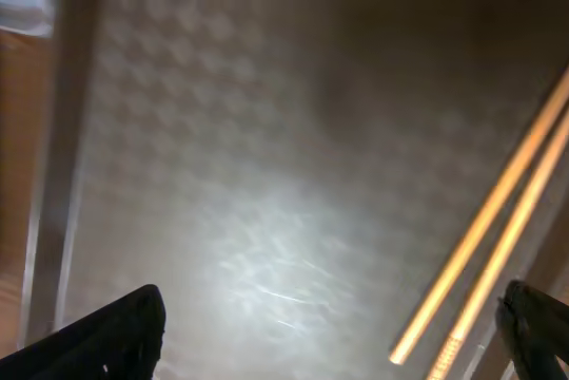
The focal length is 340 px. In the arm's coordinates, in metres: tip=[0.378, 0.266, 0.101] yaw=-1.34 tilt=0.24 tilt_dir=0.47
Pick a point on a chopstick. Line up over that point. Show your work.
Chopstick: pixel (558, 96)
Where the gripper would land: (337, 212)
Offset right in the image ≈ 0.117 m
Offset up in the image ≈ 0.066 m
Image right, in the arm's axes = (cos(yaw), sin(yaw)) = (cos(-1.34), sin(-1.34)) = (0.229, -0.973)
Image up, in the arm's axes = (-sin(yaw), cos(yaw)) = (0.973, 0.229)
Move = offset right × image right + offset up × image up = 0.117 × (0.229, -0.973) + 0.066 × (0.973, 0.229) = (0.091, -0.099) m
Goal = tip + move = (0.378, 0.266) + (0.091, -0.099) = (0.469, 0.167) m
Length of the move = √(0.091² + (-0.099)²) = 0.134 m
Lined up already (within 0.02 m)? 0.134 ≥ 0.02, so no
